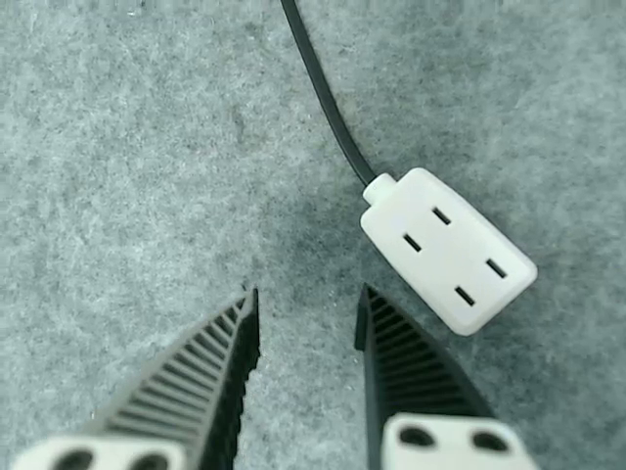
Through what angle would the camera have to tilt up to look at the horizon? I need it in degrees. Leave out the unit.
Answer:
76
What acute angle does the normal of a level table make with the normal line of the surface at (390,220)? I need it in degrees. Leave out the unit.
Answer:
8
